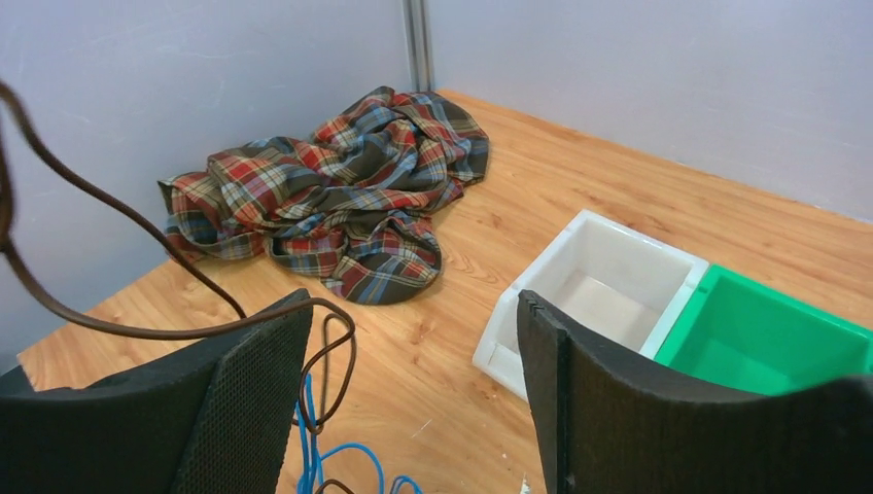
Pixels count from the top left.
> Which way should the camera pan to push the white plastic bin seen at (617, 278) further from the centre of the view, right or left?
[1] left
[2] right
[1]
> To centre the green bin seen at (753, 340), which direction would be productive to pan, right or left?
[1] right
[2] left
[1]
